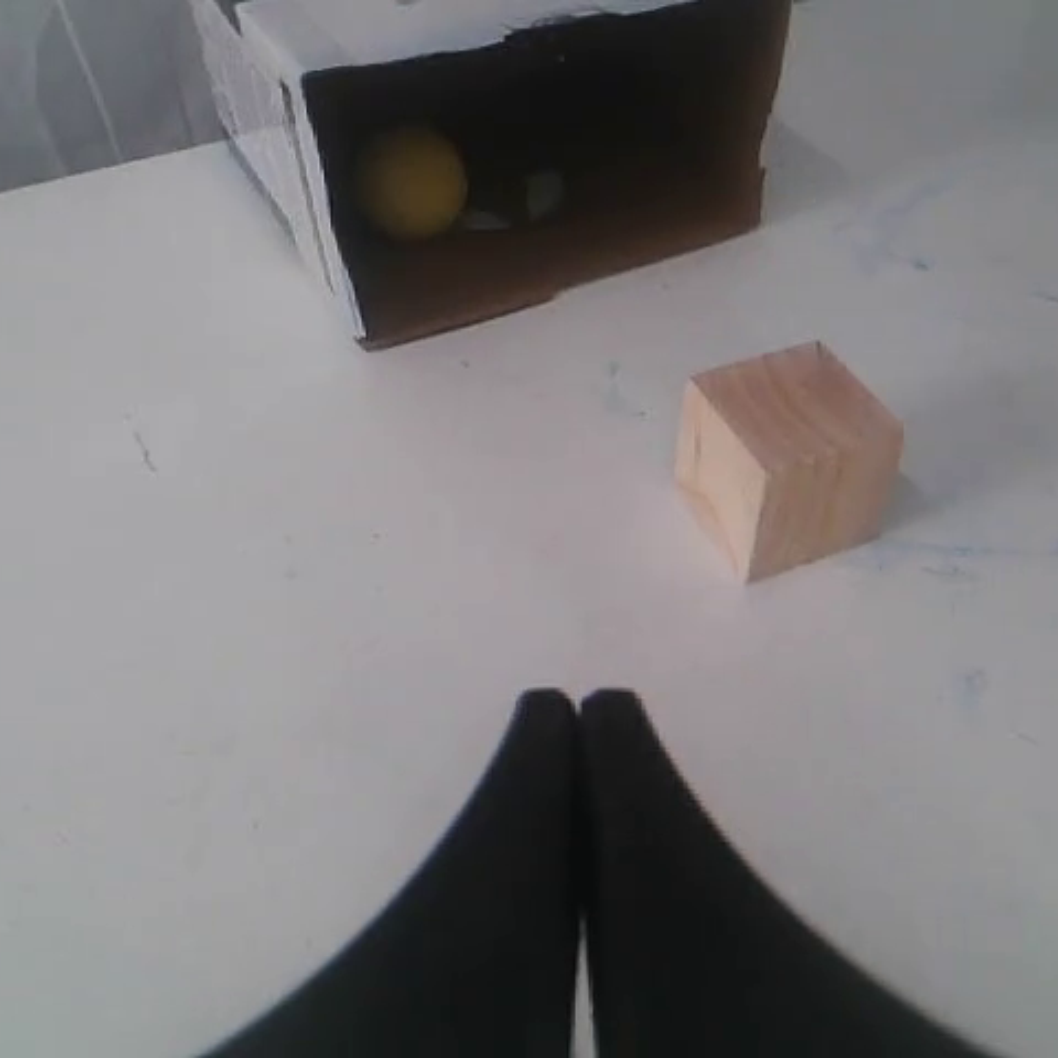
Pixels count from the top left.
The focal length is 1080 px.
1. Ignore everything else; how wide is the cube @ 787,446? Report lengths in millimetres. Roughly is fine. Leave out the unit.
89
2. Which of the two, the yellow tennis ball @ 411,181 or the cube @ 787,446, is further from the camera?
yellow tennis ball
